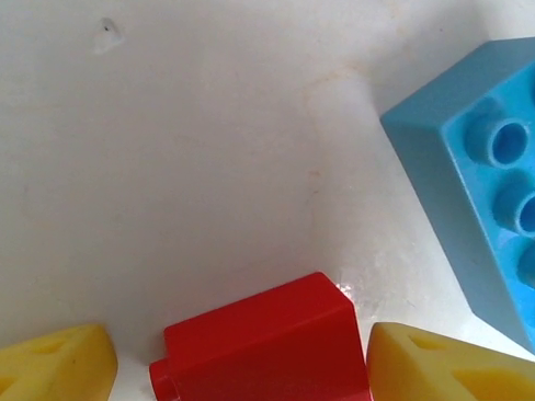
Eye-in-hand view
If a finger tracing straight across the picture must touch the blue lego seen at (494, 187) before the red lego seen at (259, 363), does it start from the left or right?
=> Right
Pushing the blue lego seen at (494, 187) in a straight line until it touches the red lego seen at (259, 363): which way does the blue lego seen at (494, 187) travel in the camera's view, left or right?
=> Left
